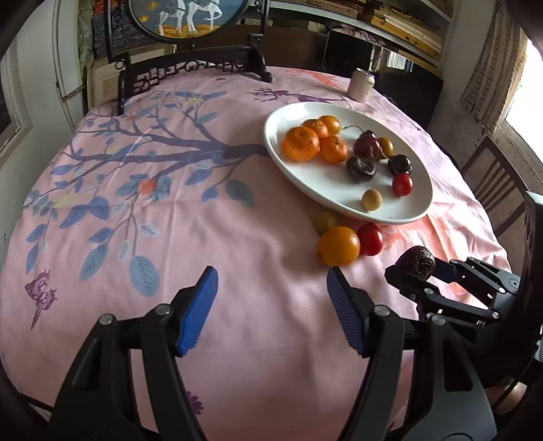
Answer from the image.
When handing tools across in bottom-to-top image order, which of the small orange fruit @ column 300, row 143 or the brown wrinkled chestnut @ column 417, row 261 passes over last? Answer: the small orange fruit
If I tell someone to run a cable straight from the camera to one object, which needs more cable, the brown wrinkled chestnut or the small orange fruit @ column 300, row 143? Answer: the small orange fruit
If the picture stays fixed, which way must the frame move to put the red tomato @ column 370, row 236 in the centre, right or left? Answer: right
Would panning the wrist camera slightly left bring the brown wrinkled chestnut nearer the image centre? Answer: no
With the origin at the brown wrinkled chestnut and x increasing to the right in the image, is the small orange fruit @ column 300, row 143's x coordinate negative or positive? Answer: negative
